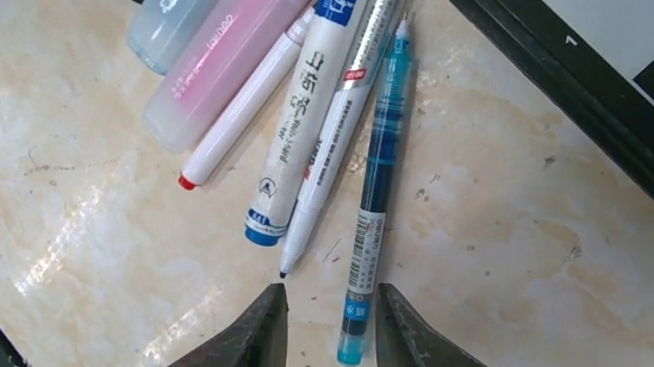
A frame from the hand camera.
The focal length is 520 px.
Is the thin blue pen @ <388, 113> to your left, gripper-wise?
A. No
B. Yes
A
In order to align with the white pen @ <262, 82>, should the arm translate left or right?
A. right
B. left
B
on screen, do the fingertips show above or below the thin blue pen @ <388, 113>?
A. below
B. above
A
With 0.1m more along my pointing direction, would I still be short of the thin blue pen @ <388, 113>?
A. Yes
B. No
B
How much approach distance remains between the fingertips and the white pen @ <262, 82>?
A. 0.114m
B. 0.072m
B
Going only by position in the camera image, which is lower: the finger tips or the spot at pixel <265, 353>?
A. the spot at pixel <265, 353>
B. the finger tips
A
